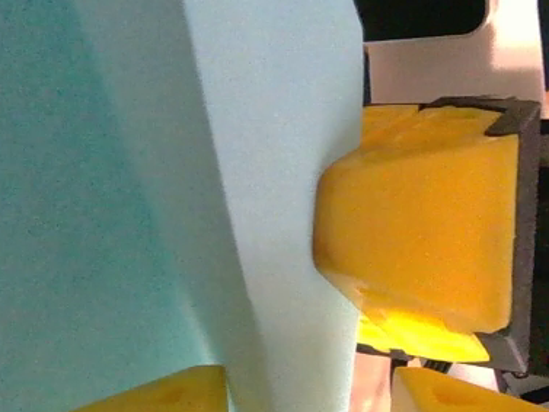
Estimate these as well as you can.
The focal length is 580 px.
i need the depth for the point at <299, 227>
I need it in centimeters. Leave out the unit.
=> 9.0
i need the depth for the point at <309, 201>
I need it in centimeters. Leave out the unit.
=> 9.1
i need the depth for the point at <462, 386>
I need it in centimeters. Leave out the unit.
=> 8.1
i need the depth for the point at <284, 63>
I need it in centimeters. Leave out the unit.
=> 7.9
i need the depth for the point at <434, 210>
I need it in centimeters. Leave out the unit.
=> 9.0
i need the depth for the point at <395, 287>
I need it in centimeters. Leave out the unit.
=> 8.9
